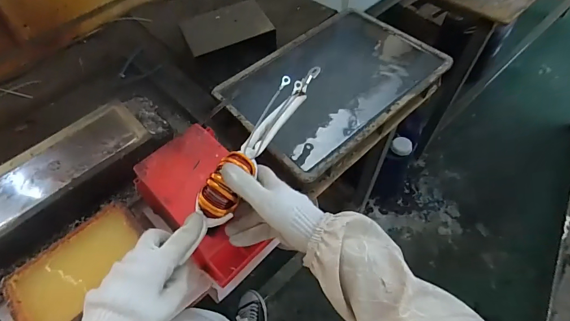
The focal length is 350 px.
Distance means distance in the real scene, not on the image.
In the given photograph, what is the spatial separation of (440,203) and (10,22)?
5.551ft

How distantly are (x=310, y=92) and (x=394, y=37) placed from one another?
0.26m

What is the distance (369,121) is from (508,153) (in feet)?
3.96

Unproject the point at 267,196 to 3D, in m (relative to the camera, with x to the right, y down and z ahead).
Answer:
(-0.021, 0.040, 0.398)

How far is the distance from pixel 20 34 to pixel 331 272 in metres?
1.02

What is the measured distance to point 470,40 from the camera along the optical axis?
45.16 inches

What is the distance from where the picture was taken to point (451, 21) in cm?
188.6

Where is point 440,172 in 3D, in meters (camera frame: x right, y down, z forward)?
(0.694, 0.053, 1.625)

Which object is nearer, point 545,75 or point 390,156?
point 390,156

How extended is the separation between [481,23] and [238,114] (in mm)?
875

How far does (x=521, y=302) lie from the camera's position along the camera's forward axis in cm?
129.4

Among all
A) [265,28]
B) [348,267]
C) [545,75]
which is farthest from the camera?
[545,75]

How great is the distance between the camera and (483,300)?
1.41 meters

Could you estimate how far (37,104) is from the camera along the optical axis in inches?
31.88

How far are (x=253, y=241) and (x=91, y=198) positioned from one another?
0.41m

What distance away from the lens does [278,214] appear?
0.39 metres

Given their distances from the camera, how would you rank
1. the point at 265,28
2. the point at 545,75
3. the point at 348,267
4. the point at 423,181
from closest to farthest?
1. the point at 348,267
2. the point at 265,28
3. the point at 423,181
4. the point at 545,75

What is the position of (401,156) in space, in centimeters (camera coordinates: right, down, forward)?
(42.4, -1.7, 131.8)

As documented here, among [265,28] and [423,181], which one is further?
[423,181]

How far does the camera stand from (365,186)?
127.9 cm

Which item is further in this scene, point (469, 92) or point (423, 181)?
point (469, 92)

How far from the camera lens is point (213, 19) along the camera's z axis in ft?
2.78

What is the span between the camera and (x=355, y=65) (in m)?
0.80
